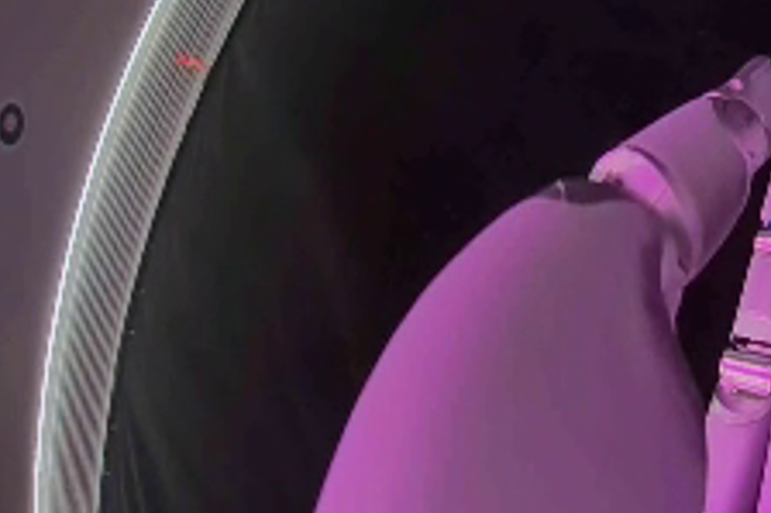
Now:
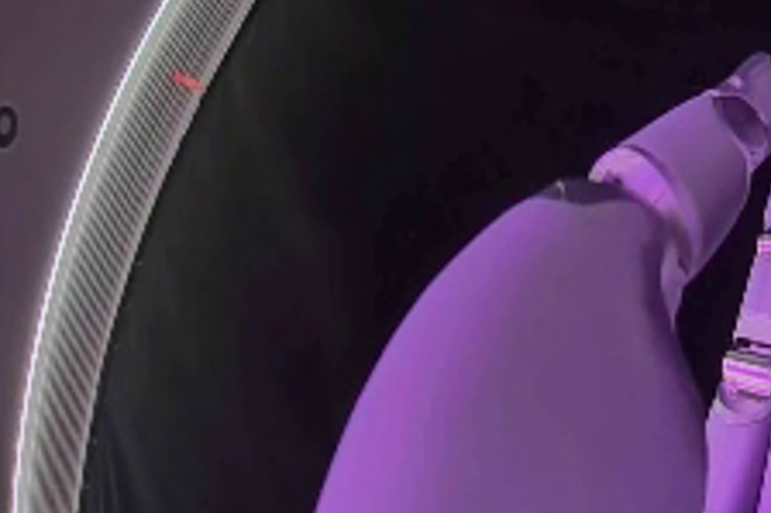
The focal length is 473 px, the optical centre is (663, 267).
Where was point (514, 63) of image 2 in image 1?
[522, 17]
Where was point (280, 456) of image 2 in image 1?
[302, 421]
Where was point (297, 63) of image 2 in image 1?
[303, 35]
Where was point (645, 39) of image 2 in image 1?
out of view
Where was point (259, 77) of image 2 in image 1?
[265, 53]
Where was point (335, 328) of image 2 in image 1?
[352, 290]
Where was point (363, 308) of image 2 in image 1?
[379, 268]
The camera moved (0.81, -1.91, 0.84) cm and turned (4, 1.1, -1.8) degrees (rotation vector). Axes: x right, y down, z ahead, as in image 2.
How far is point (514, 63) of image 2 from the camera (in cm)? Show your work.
In image 1: (522, 17)
Lens distortion: too large to triangulate
Estimated depth ≈ 75.7 cm
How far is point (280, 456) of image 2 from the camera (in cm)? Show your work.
In image 1: (302, 421)
Lens distortion: too large to triangulate
Estimated depth ≈ 65.3 cm
